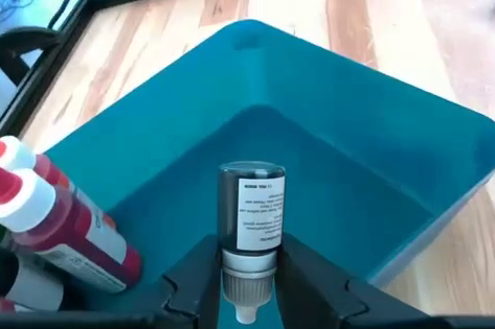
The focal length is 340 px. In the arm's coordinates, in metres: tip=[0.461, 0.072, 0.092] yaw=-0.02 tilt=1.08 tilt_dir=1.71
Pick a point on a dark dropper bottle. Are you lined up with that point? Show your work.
Dark dropper bottle: at (250, 213)
Spot straight below the gripper: (250, 250)
Error right in the picture ≈ 0.005 m
Error up in the picture ≈ -0.003 m
Picture right, in the arm's axes = (cos(yaw), sin(yaw)) = (cos(-0.02), sin(-0.02)) = (1.000, -0.020)
Picture up, in the arm's axes = (-sin(yaw), cos(yaw)) = (0.020, 1.000)
Move = error right · picture right + error up · picture up = 0.005 · (1.000, -0.020) + (-0.003) · (0.020, 1.000) = (0.005, -0.003) m
New position = tip + move = (0.461, 0.072) + (0.005, -0.003) = (0.466, 0.069) m
Distance to move = √(0.005² + (-0.003)²) = 0.006 m
Lined up (within 0.02 m)? 0.006 < 0.02, so yes
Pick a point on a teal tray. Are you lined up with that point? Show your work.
Teal tray: at (426, 157)
Spot straight below the gripper: (250, 250)
Error right in the picture ≈ 0.087 m
Error up in the picture ≈ 0.071 m
Picture right, in the arm's axes = (cos(yaw), sin(yaw)) = (cos(-0.02), sin(-0.02)) = (1.000, -0.020)
Picture up, in the arm's axes = (-sin(yaw), cos(yaw)) = (0.020, 1.000)
Move = error right · picture right + error up · picture up = 0.087 · (1.000, -0.020) + 0.071 · (0.020, 1.000) = (0.088, 0.069) m
New position = tip + move = (0.461, 0.072) + (0.088, 0.069) = (0.549, 0.141) m
Distance to move = √(0.088² + 0.069²) = 0.112 m
Lined up (within 0.02 m)? 0.112 ≥ 0.02, so no
